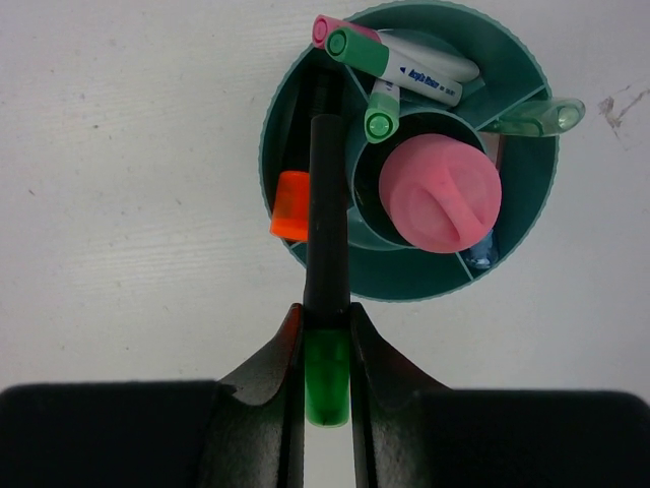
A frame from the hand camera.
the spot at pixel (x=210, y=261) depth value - 31.6 cm
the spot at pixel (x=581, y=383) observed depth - 38.0 cm
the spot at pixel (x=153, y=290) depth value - 32.4 cm
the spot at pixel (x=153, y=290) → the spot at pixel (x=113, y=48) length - 17.7 cm
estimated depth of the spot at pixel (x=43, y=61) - 25.6 cm
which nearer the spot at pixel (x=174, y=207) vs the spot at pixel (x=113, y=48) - the spot at pixel (x=113, y=48)
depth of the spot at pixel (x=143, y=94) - 26.6 cm
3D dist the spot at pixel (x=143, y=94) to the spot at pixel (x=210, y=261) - 12.8 cm
